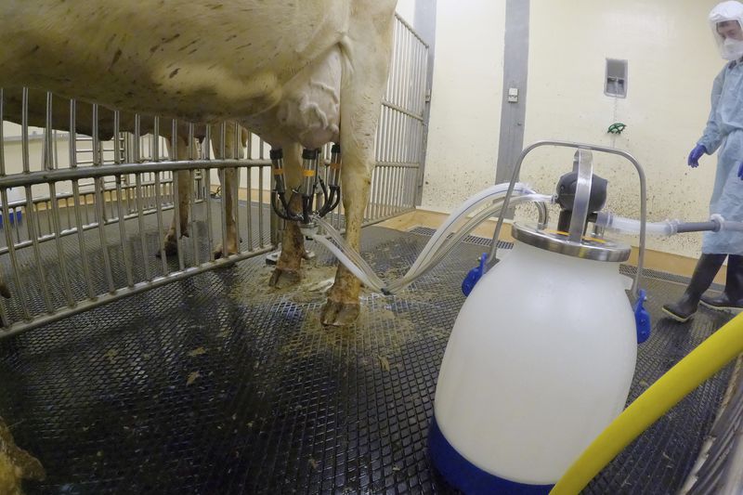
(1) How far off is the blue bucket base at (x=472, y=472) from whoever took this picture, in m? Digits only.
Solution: 0.800
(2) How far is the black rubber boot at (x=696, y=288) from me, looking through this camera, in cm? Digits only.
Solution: 175.1
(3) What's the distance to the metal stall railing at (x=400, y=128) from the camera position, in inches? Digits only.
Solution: 113.9
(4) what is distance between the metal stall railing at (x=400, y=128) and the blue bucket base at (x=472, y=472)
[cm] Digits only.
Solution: 240.5
